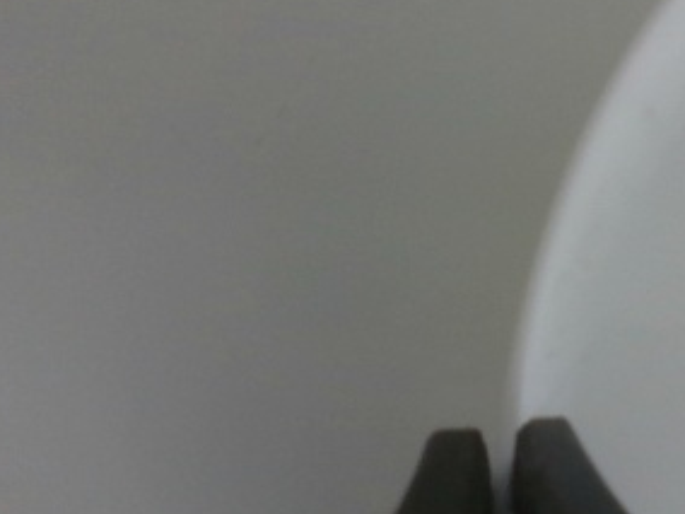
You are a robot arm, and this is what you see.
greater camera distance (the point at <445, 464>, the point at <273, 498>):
The point at <273, 498>
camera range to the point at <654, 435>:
13 cm
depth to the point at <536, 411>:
14 cm
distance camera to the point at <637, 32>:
17 cm
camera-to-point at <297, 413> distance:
16 cm
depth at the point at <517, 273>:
17 cm
